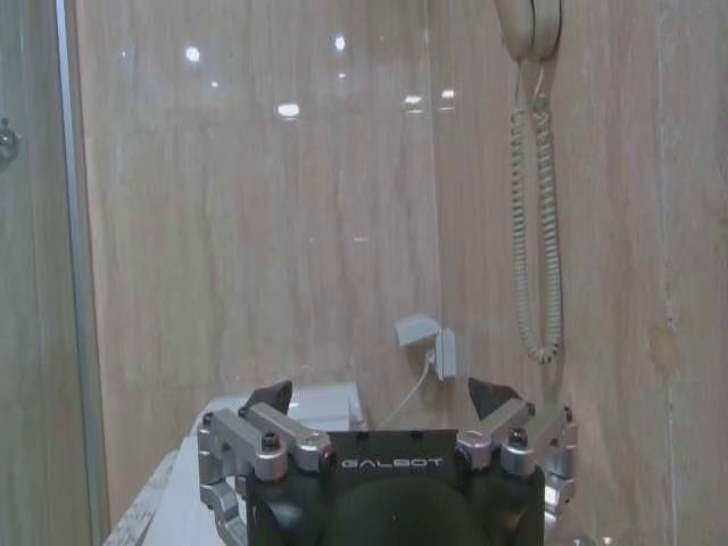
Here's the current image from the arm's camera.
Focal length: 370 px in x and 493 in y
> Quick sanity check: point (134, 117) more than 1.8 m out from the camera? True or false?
False.
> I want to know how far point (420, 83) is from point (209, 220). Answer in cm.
The actual distance between point (420, 83) and point (209, 220) is close to 73.3 cm.
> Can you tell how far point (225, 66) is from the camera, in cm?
The camera sees point (225, 66) at a depth of 112.7 cm.
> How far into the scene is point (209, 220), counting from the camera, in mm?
Point (209, 220) lies at roughly 1130 mm from the camera.
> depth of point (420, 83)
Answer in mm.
Relative to the camera, point (420, 83) sits at a depth of 1169 mm.
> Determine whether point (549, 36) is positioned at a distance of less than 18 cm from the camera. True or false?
False.
